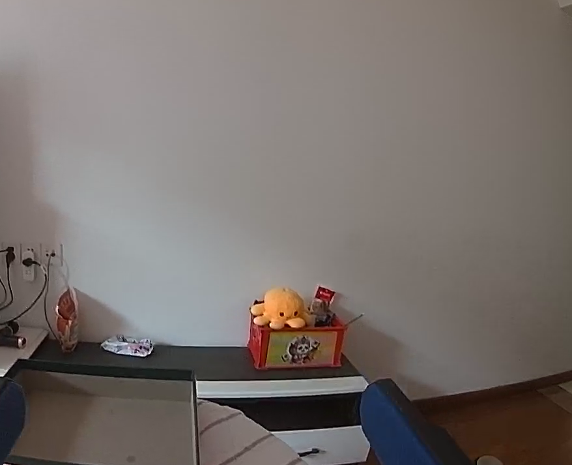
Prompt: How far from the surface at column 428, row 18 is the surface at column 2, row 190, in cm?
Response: 200 centimeters

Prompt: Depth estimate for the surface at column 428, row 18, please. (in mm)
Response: 1641 millimeters

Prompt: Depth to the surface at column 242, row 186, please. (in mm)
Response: 1484 millimeters

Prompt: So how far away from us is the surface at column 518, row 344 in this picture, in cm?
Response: 201 centimeters

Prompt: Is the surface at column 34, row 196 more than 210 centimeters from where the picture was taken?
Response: No

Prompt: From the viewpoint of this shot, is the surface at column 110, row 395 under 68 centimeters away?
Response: Yes

